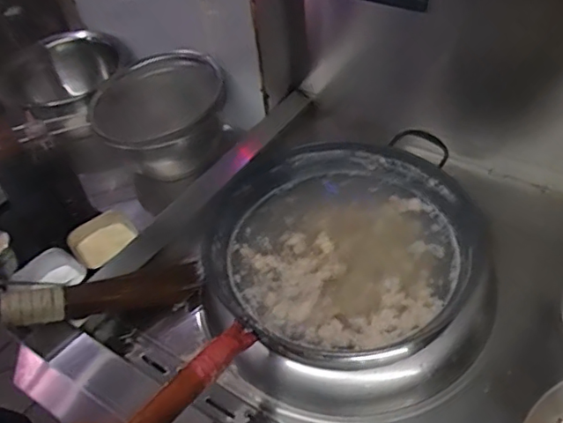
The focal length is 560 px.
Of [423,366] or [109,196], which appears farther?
[109,196]

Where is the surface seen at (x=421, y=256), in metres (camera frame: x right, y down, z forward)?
(0.196, 0.064, 0.785)

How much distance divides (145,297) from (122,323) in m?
0.059

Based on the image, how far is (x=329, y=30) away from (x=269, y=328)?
65.0 cm

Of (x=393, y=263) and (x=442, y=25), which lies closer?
(x=393, y=263)

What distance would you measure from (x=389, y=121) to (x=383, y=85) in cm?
11.5

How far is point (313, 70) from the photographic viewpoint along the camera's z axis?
1.151 meters

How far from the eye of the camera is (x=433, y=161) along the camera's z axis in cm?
86.7

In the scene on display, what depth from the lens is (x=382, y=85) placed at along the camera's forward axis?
1.342 meters

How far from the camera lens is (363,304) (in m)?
0.733

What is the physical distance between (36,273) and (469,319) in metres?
0.659

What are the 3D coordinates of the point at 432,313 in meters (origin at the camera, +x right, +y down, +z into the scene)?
(0.194, 0.131, 0.720)

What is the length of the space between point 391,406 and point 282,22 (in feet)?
2.209

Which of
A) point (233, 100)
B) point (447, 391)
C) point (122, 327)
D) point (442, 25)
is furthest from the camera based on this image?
point (442, 25)

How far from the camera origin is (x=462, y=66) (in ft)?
4.169

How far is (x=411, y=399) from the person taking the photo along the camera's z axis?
2.376 feet

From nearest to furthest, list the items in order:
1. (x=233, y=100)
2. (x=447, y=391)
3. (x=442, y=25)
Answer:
(x=447, y=391), (x=233, y=100), (x=442, y=25)

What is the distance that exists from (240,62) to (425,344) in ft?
1.881

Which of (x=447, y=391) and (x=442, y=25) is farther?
(x=442, y=25)

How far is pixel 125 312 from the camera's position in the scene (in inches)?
32.66

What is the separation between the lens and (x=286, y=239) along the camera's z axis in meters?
0.819

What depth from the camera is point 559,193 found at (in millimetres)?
952

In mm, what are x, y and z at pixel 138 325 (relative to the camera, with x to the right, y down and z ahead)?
(-218, 175, 854)
